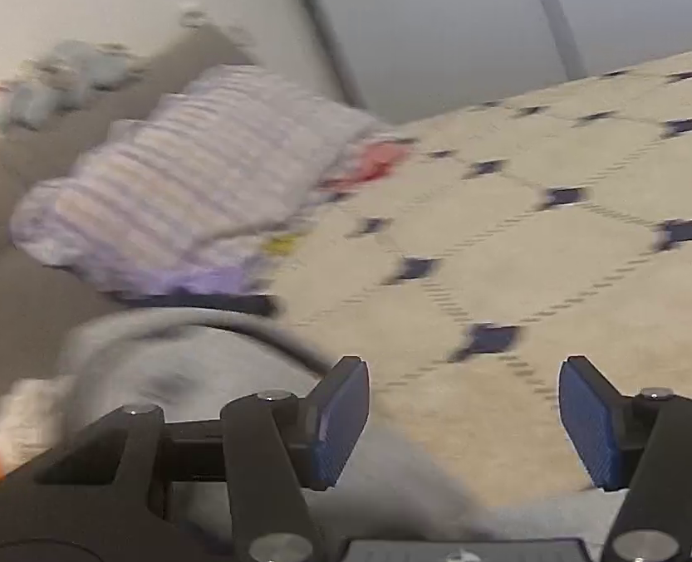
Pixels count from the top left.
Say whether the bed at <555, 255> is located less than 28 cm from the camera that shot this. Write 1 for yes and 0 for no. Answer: 0
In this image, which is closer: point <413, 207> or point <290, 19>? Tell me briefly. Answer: Point <413, 207> is in front.
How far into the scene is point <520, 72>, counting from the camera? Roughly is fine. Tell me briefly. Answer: Approximately 169 cm.
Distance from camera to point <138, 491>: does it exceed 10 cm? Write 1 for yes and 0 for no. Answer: 0
